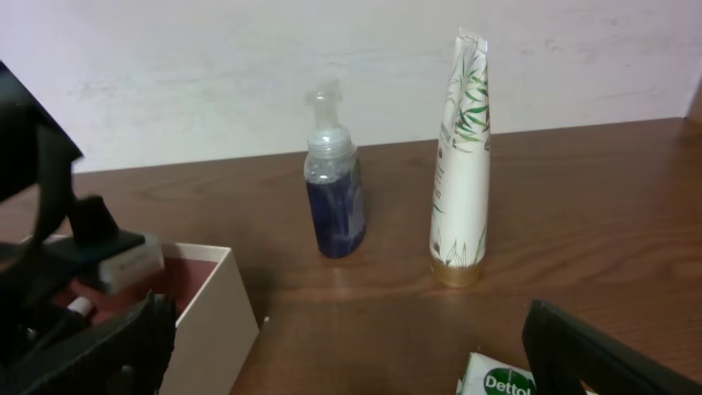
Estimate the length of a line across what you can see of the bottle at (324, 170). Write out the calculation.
Real span ≈ 5.6 cm
Opposite edges: (304, 173), (359, 165)
Span in pixels = √((359 − 304)² + (173 − 165)²) = 56 px
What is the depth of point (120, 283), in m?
0.217
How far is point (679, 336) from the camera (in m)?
0.259
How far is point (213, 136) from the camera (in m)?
0.587
